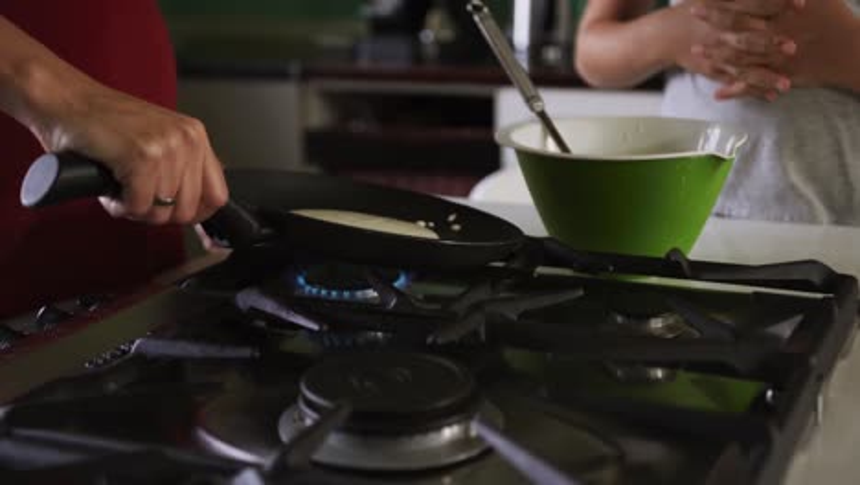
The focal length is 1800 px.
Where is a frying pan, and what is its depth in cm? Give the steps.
Position in the image: (296, 230)
Edges: (24, 179), (524, 241)
Size in pixels = √((524 − 24)² + (241 − 179)²) = 504 px
Physical size ≈ 40.1 cm
Depth = focal length × physical size ÷ size in pixels = 1800 × 40.1 ÷ 504 = 143.2 cm
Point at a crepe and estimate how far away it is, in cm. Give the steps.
Position in the image: (370, 223)
Edges: (294, 210), (438, 236)
Size in pixels = √((438 − 294)² + (236 − 210)²) = 146 px
Physical size ≈ 12.1 cm
Depth = focal length × physical size ÷ size in pixels = 1800 × 12.1 ÷ 146 = 149.2 cm
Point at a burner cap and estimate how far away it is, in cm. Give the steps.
Position in the image: (390, 392)
Edges: (302, 386), (476, 395)
Size in pixels = √((476 − 302)² + (395 − 386)²) = 174 px
Physical size ≈ 11.4 cm
Depth = focal length × physical size ÷ size in pixels = 1800 × 11.4 ÷ 174 = 117.9 cm
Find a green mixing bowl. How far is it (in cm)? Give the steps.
Position in the image: (625, 179)
Edges: (526, 179), (724, 180)
Size in pixels = √((724 − 526)² + (180 − 179)²) = 198 px
Physical size ≈ 17.5 cm
Depth = focal length × physical size ÷ size in pixels = 1800 × 17.5 ÷ 198 = 159.1 cm
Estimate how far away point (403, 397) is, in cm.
116.0
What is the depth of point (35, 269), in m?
1.62
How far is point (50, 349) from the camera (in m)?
1.32
